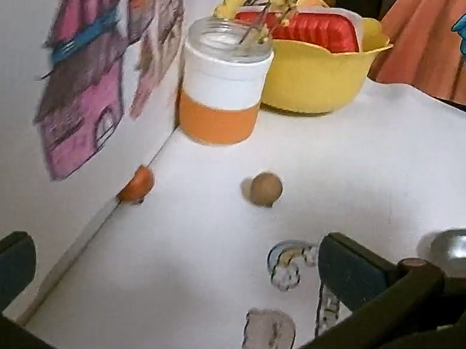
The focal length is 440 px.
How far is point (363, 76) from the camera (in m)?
0.470
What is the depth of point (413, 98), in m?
0.571
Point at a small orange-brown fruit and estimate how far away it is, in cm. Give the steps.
Pixel: (134, 193)
Edge pixels: (126, 203), (151, 170)
Size in pixels = √((151 − 126)² + (203 − 170)²) = 41 px
Real size ≈ 3.1 cm
Distance from the camera = focal length × real size ÷ size in pixels = 440 × 3.1 ÷ 41 = 33.3 cm
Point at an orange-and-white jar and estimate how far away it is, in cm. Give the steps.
Pixel: (224, 77)
Edge pixels: (204, 143), (236, 22)
Size in pixels = √((236 − 204)² + (143 − 22)²) = 125 px
Real size ≈ 12.0 cm
Distance from the camera = focal length × real size ÷ size in pixels = 440 × 12.0 ÷ 125 = 42.2 cm
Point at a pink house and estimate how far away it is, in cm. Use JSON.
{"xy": [81, 104], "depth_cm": 23.6}
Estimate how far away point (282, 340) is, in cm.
24.1
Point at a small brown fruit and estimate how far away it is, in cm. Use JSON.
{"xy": [267, 187], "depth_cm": 34.8}
